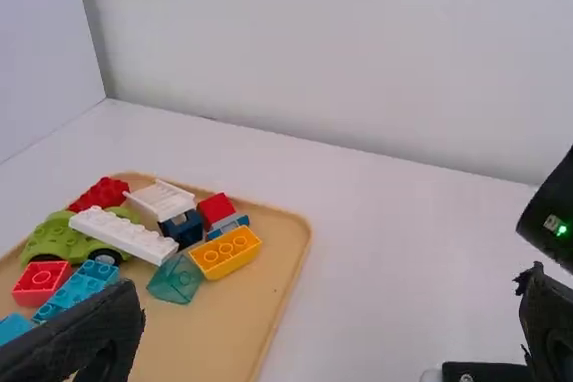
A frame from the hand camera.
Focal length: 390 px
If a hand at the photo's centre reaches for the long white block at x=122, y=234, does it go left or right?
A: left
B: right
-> A
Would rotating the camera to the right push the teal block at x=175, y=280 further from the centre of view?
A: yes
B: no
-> A
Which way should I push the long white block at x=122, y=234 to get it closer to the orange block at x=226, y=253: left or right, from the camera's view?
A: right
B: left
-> A
